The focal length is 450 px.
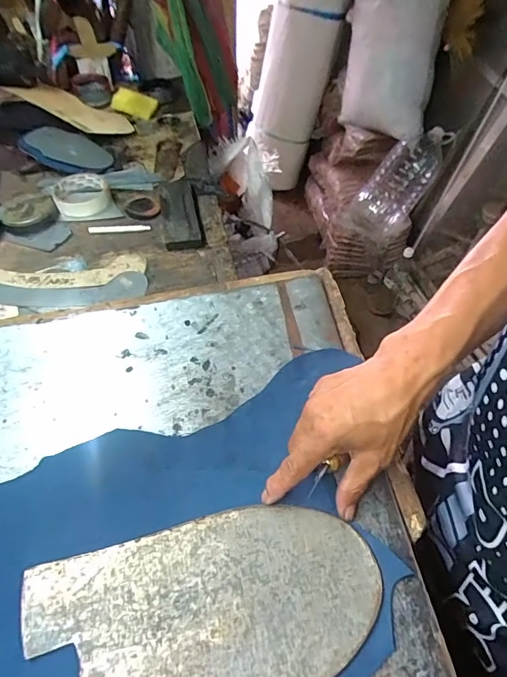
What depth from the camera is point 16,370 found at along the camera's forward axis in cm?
48.0

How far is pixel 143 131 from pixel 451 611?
90.1 cm

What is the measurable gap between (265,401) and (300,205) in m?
1.84

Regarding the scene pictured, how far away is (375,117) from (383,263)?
55.7 cm

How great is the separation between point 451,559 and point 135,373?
1.223 feet

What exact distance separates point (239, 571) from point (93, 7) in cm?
161.6

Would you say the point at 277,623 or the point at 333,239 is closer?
the point at 277,623

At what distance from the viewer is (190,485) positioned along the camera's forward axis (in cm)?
40.0

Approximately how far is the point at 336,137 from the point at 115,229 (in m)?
1.51

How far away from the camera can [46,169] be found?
0.78 meters

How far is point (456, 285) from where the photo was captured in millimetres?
362

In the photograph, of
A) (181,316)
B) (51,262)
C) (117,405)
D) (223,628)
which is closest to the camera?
(223,628)

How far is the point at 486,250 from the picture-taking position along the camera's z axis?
36.5 cm

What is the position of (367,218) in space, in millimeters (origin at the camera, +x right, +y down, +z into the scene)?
(427, -450, 1674)

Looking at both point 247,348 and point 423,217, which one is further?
point 423,217

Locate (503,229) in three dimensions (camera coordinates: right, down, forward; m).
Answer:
(0.204, -0.089, 0.363)

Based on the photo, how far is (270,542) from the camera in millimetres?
366

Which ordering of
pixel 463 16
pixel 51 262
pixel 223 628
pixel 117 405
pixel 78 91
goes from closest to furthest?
pixel 223 628, pixel 117 405, pixel 51 262, pixel 78 91, pixel 463 16

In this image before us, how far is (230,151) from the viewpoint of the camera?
1.05 meters

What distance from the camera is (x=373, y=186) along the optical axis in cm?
161.9

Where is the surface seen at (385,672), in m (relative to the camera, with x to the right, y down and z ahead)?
(0.093, 0.236, 0.315)

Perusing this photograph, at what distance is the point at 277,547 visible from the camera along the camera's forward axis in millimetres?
364

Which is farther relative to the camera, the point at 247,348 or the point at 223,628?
the point at 247,348
